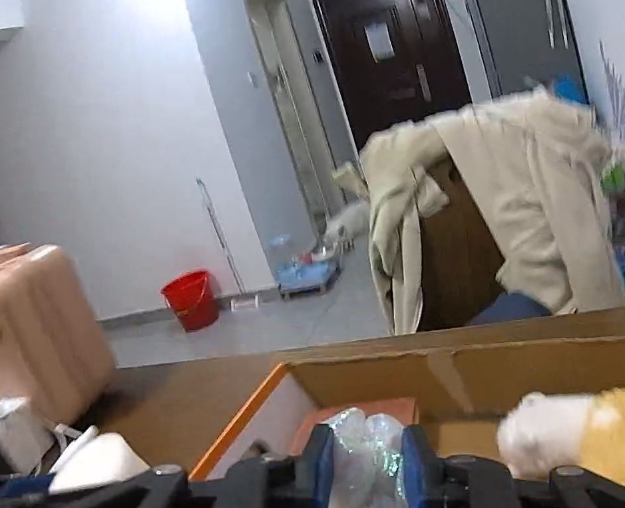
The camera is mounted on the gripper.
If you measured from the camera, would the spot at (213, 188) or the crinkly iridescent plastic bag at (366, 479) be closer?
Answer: The crinkly iridescent plastic bag at (366, 479) is nearer.
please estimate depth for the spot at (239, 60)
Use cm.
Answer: Roughly 307.0 cm from the viewpoint.
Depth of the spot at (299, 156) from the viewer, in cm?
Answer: About 388.8 cm.
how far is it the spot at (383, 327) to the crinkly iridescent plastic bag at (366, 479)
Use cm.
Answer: approx 220.8 cm
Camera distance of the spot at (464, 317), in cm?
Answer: Somewhere near 103.6 cm.
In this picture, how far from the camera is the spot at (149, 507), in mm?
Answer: About 74 mm.
